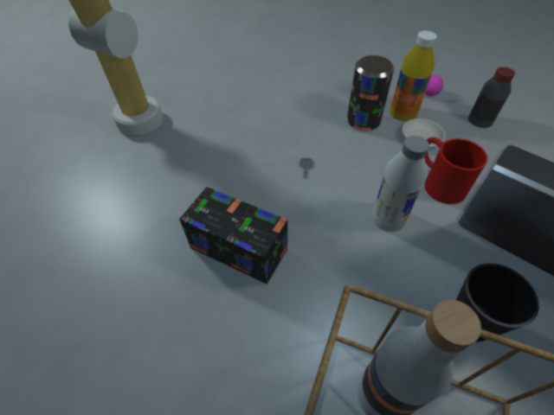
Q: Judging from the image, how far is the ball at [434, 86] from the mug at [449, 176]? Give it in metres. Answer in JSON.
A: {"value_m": 0.277}
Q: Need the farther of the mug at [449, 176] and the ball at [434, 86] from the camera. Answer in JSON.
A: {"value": "ball"}
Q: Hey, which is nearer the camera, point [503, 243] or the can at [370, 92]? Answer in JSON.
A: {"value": "point [503, 243]"}
